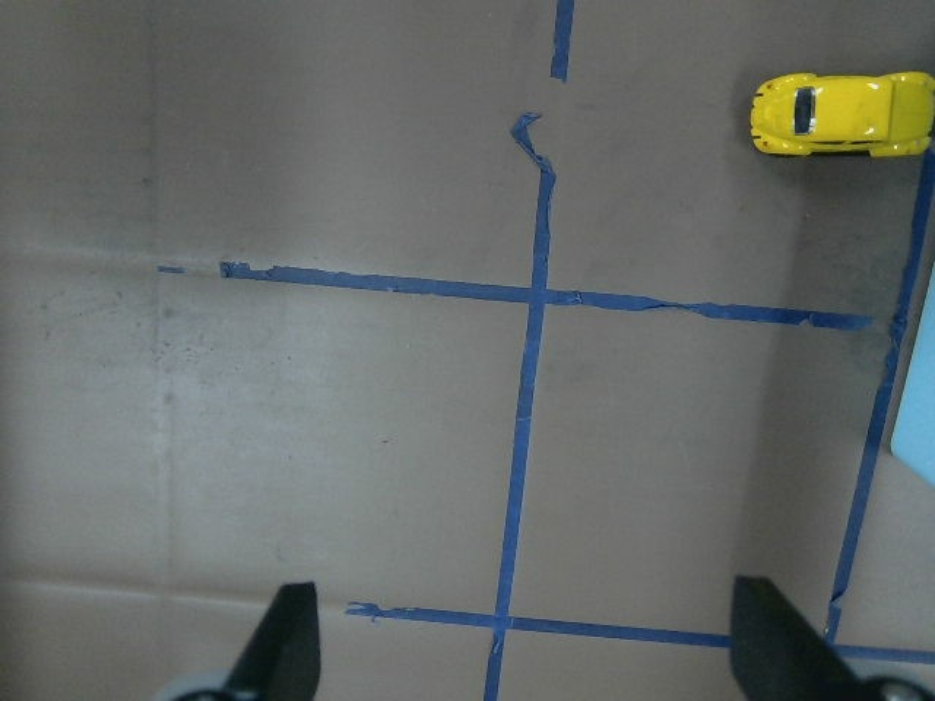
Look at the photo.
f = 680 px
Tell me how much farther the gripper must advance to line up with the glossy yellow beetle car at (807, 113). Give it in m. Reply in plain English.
The axial distance from the jaws to the glossy yellow beetle car at (807, 113) is 0.248 m.

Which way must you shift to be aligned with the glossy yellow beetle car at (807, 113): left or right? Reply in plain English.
The glossy yellow beetle car at (807, 113) lies to the gripper's right.

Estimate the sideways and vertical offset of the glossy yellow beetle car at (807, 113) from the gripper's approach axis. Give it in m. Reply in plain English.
The sideways and vertical offset from the gripper's axis to the glossy yellow beetle car at (807, 113) is 0.183 m to the right and 0.174 m up.

